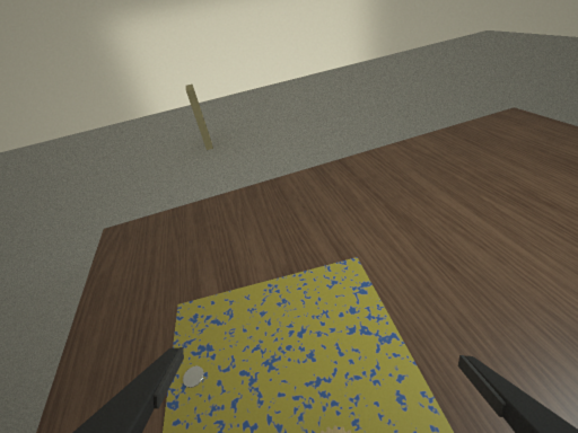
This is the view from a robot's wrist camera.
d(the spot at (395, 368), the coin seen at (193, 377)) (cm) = 21.6
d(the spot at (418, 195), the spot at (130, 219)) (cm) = 204.4
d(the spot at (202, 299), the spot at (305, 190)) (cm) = 29.4
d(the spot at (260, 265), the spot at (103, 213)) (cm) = 219.4
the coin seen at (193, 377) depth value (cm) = 34.2
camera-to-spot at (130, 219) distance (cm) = 211.8
